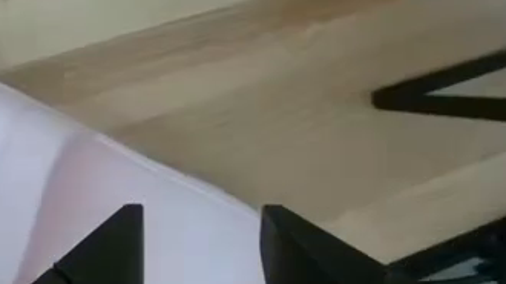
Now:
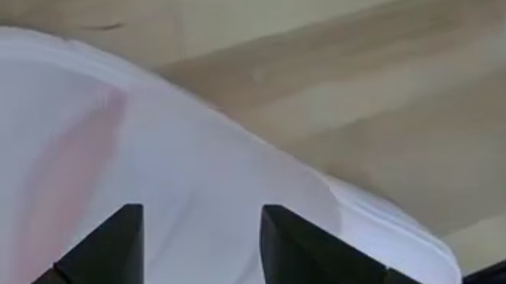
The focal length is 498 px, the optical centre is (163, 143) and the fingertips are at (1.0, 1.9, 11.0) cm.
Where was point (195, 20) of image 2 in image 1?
[10, 41]
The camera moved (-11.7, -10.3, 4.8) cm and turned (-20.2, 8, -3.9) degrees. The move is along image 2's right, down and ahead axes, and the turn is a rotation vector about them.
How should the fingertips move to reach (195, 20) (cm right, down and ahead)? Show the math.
In image 1: (10, 41)
Lens distortion: small
Without the rotation = (10, 41) rotated by (20.2, -8, 3.9) degrees = (-87, -195)
Disparity in x = -87 − 195 = -282 px
Pixels from centre = -87 − 163 = -250 px
Depth = (focal length × move right − pixels from centre × move ahead) / disparity = (498 × (-11.7) − (-250) × 4.8) / (-282) = (-5826.6 − (-1200)) / (-282) = -4626.6 / (-282) = 16.4 cm
Right of the camera = (x − centre x) × depth / focal length = (195 − 163) × 16.4 / 498 = 1.1 cm
Down from the camera = (y − centre y) × depth / focal length = (20 − 143) × 16.4 / 498 = -4.1 cm
From the fingertips = (right, down, depth) − fingertips = (1.1, -4.1, 16.4) − (1.0, 1.9, 11.0) = (0.1, -6.0, 5.4) cm
Would the fingertips close on that exact spot? no
